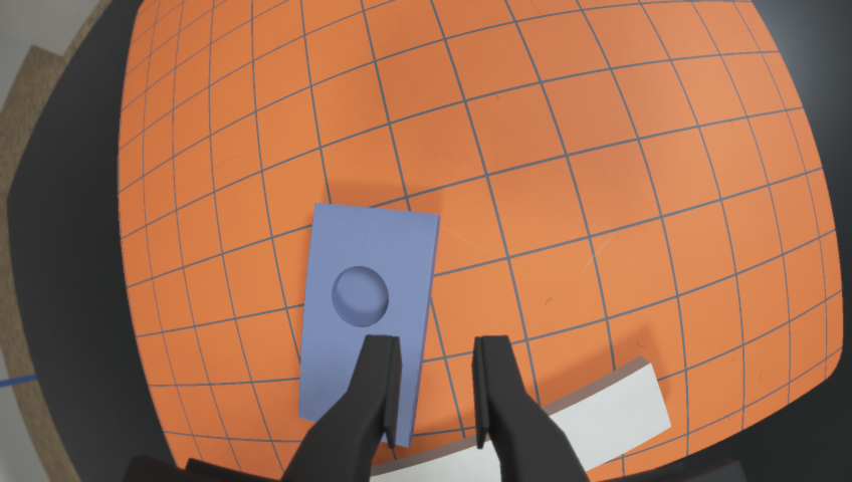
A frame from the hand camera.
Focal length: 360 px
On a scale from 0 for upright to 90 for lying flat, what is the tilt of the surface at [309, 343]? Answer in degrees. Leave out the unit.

90

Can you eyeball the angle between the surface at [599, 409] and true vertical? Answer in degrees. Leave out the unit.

90

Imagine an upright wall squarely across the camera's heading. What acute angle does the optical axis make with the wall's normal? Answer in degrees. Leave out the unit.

79

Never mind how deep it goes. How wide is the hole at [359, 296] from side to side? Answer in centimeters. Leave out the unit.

2.5

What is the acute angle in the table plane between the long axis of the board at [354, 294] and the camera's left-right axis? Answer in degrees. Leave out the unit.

83

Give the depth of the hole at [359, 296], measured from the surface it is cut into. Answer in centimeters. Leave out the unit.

0.5

